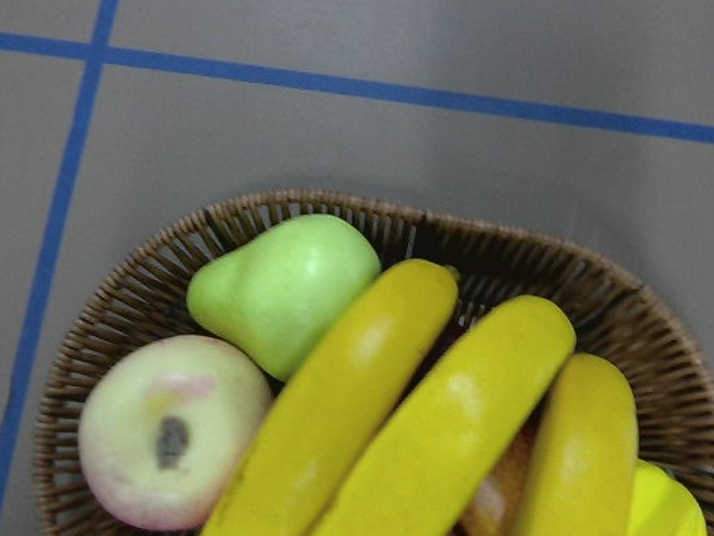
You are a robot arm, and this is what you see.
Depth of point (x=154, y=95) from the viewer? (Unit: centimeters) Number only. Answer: 34.4
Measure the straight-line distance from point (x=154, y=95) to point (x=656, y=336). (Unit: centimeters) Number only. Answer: 28.5
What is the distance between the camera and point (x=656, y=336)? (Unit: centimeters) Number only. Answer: 28.7
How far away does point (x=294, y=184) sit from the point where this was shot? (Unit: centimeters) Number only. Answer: 33.7
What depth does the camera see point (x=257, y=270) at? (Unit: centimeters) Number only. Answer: 26.5
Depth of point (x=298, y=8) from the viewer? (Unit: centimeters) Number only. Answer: 34.7
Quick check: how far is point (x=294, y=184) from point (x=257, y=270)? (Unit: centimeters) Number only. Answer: 8.5
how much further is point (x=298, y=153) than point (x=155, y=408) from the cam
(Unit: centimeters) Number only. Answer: 8.6
